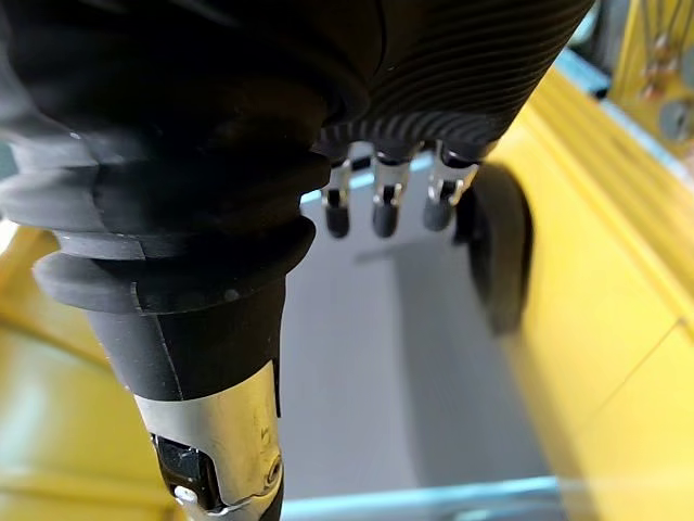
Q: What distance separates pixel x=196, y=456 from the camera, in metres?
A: roughly 0.090 metres
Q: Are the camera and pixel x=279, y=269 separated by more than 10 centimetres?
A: no
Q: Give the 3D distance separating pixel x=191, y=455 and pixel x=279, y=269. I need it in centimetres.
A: roughly 6.1 centimetres
